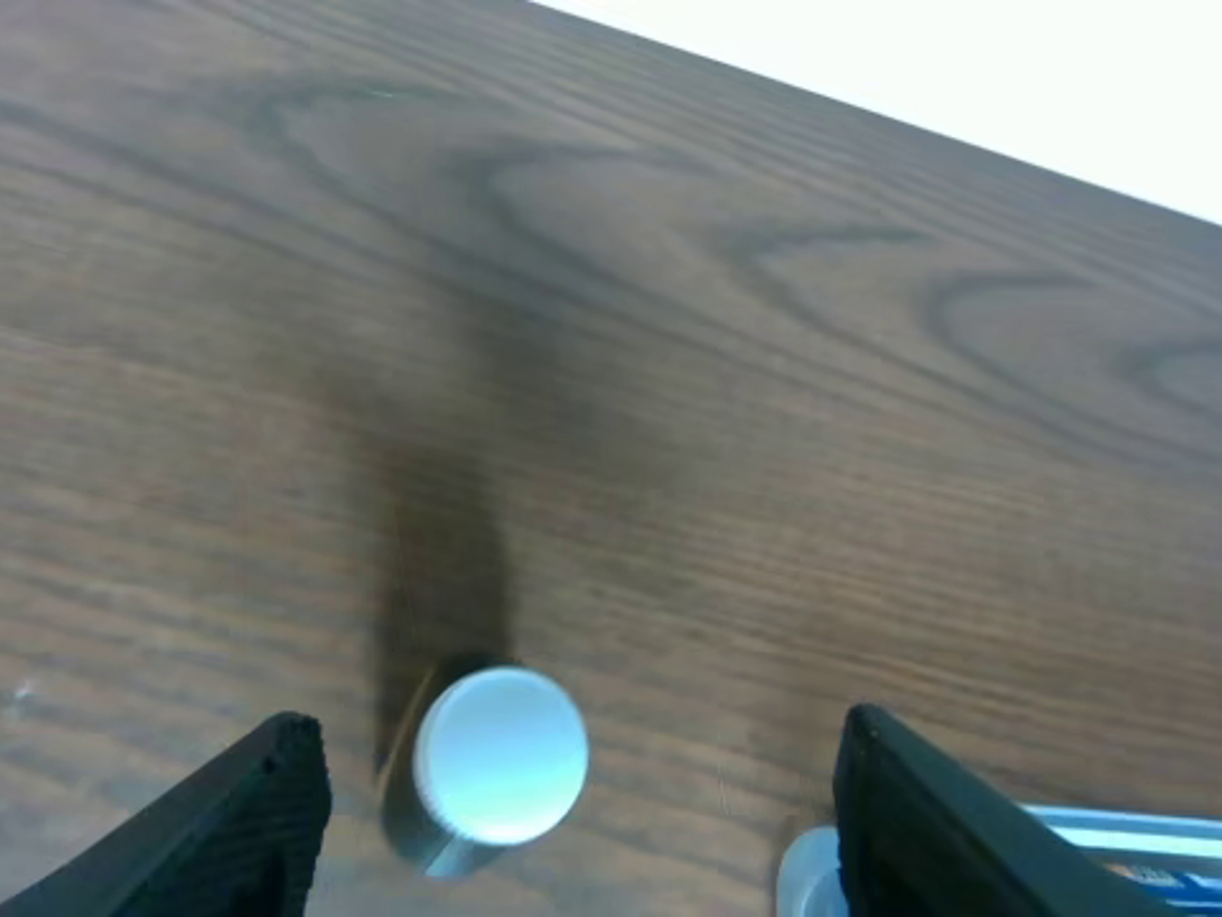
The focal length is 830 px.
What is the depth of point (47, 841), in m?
0.214
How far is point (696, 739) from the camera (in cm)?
26.6
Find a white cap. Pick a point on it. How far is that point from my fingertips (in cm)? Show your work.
Where the fingertips would meet: at (552, 753), depth ≈ 9.5 cm
White cap: at (500, 747), depth ≈ 14.5 cm
Ahead = object depth − fingertip depth = 14.5 − 9.5 = 5.0 cm
Right of the fingertips ≈ -1.0 cm
Down from the fingertips ≈ 1.7 cm
Total distance = √(ahead² + right² + down²) = √(5.0² + (-1.0)² + 1.7²) = 5.4 cm
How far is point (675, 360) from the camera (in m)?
0.314
